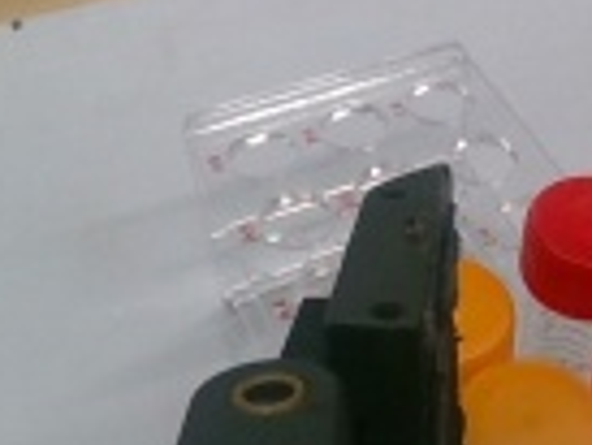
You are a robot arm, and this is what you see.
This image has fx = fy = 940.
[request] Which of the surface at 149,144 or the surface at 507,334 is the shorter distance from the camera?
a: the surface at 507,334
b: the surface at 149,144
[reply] a: the surface at 507,334
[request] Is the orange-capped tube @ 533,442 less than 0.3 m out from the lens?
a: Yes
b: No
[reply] a: Yes
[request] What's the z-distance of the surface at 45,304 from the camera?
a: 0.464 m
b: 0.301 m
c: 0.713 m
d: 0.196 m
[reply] b: 0.301 m
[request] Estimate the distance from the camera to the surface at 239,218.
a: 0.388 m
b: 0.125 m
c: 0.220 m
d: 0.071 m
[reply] c: 0.220 m
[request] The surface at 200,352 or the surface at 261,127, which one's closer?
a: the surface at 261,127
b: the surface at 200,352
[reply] a: the surface at 261,127
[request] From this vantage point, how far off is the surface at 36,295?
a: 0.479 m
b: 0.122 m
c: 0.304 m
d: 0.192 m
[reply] c: 0.304 m
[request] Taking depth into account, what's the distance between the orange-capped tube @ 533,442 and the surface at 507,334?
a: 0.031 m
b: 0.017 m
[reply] b: 0.017 m
